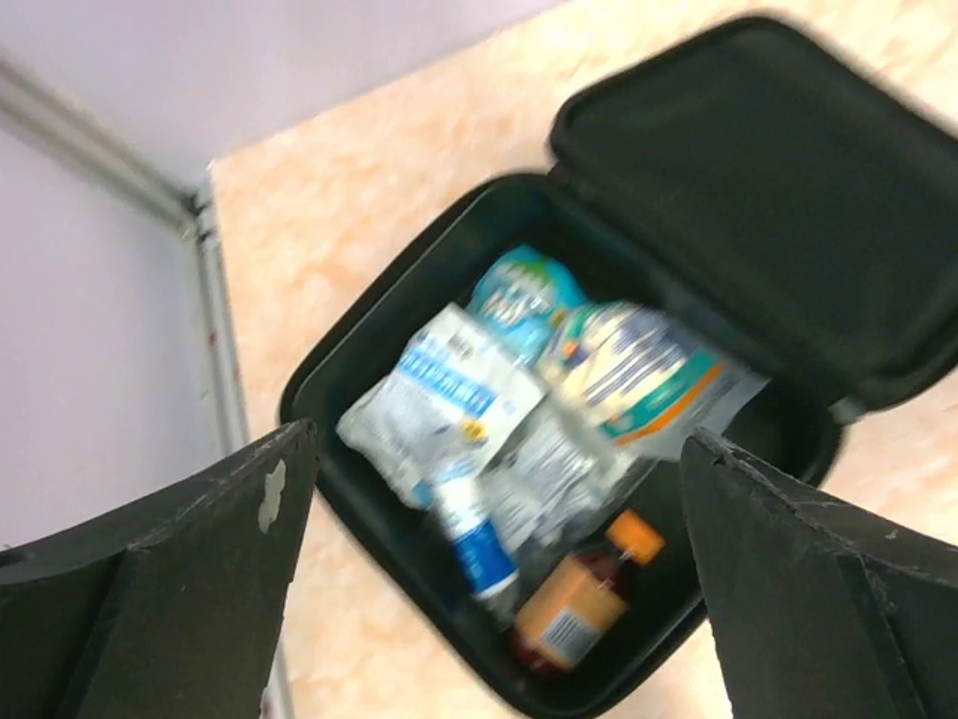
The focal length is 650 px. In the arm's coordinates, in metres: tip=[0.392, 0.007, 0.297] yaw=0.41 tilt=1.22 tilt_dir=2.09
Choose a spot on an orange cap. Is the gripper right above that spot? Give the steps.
Orange cap: pixel (632, 535)
Going straight down, the gripper lands at: (609, 528)
Error right in the image ≈ 0.012 m
Error up in the image ≈ -0.004 m
Image right, in the arm's axes = (cos(yaw), sin(yaw)) = (cos(0.41), sin(0.41)) = (0.917, 0.399)
Image up, in the arm's axes = (-sin(yaw), cos(yaw)) = (-0.399, 0.917)
Move = error right * image right + error up * image up = 0.012 * (0.917, 0.399) + (-0.004) * (-0.399, 0.917) = (0.013, 0.001) m
Goal = tip + move = (0.392, 0.007) + (0.013, 0.001) = (0.405, 0.008) m
Length of the move = sqrt(0.013^2 + 0.001^2) = 0.013 m
Lined up (within 0.02 m)? 0.013 < 0.02, so yes
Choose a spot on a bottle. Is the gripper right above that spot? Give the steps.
Bottle: pixel (571, 613)
Going straight down, the gripper lands at: (609, 528)
Error right in the image ≈ -0.022 m
Error up in the image ≈ -0.045 m
Image right, in the arm's axes = (cos(yaw), sin(yaw)) = (cos(0.41), sin(0.41)) = (0.917, 0.399)
Image up, in the arm's axes = (-sin(yaw), cos(yaw)) = (-0.399, 0.917)
Move = error right * image right + error up * image up = -0.022 * (0.917, 0.399) + (-0.045) * (-0.399, 0.917) = (-0.002, -0.050) m
Goal = tip + move = (0.392, 0.007) + (-0.002, -0.050) = (0.390, -0.043) m
Length of the move = sqrt((-0.002)^2 + (-0.050)^2) = 0.050 m
Lined up (within 0.02 m)? 0.050 >= 0.02, so no
